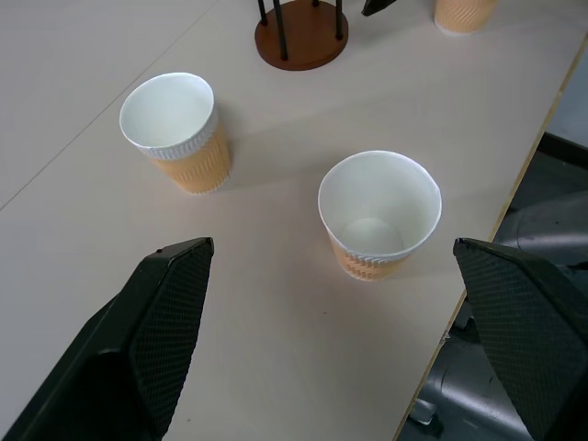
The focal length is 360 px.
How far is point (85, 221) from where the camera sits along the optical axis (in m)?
0.349

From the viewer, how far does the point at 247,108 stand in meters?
0.380

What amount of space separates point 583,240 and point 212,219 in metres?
0.445

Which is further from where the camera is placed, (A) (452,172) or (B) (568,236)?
(B) (568,236)

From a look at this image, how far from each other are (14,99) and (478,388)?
627mm

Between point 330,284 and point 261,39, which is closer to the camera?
point 330,284

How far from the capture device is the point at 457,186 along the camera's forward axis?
316mm

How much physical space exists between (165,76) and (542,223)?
1.661 feet

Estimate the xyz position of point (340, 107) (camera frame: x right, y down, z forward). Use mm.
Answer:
(47, -115, 365)

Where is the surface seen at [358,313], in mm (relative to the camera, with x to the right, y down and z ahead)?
(51, 72, 284)

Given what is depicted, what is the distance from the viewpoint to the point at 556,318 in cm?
6.4

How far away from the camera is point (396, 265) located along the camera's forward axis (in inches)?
9.80

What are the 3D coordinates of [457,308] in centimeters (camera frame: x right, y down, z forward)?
(12.6, 6.7, 27.8)

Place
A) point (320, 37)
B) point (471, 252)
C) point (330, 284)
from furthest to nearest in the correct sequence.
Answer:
point (320, 37) > point (330, 284) > point (471, 252)

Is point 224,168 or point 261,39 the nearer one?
point 224,168

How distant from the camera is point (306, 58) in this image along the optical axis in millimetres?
392

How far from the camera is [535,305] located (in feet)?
0.227

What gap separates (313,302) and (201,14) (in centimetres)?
38.8

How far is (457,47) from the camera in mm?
378

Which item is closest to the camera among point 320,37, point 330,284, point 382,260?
point 382,260

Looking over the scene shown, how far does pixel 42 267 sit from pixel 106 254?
0.064m

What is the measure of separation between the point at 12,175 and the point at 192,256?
1.350ft

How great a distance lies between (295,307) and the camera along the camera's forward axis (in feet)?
0.959
